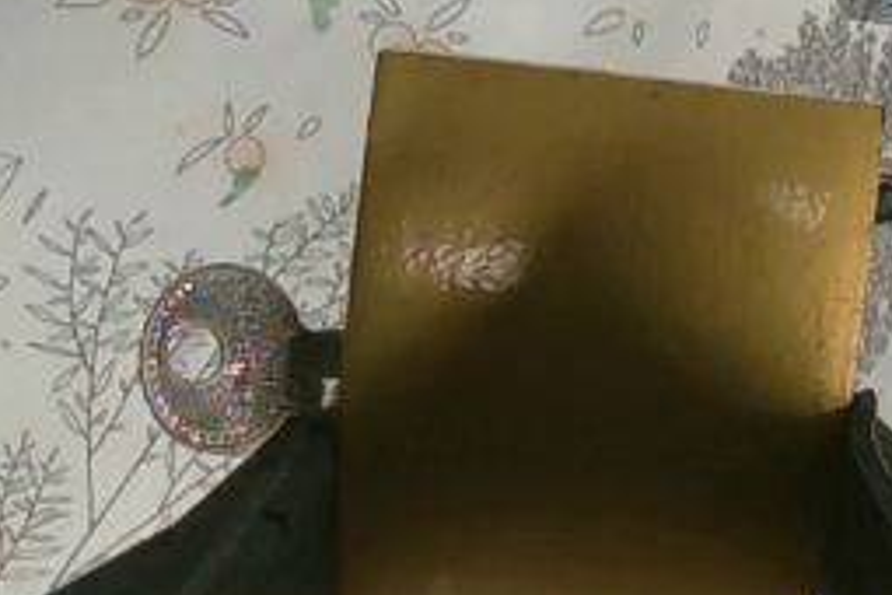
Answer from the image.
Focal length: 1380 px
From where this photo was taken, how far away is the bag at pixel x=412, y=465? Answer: No bag in view.
